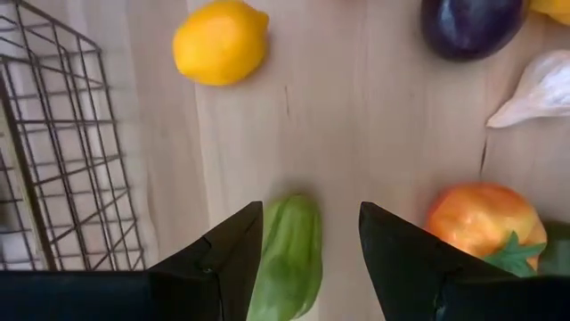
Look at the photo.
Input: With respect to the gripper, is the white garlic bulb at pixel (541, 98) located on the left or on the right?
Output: Right.
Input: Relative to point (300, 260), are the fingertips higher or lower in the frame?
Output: Higher.
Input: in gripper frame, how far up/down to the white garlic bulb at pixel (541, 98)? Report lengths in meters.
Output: Up 0.029 m.
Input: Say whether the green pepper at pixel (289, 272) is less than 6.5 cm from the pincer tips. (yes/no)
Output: No.
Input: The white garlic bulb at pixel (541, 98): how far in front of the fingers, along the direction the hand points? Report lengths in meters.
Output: 0.113 m.
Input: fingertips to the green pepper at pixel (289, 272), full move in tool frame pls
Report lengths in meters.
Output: Left 0.009 m, then down 0.090 m, then forward 0.073 m.
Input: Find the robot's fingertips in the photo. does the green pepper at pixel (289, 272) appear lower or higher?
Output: Lower.
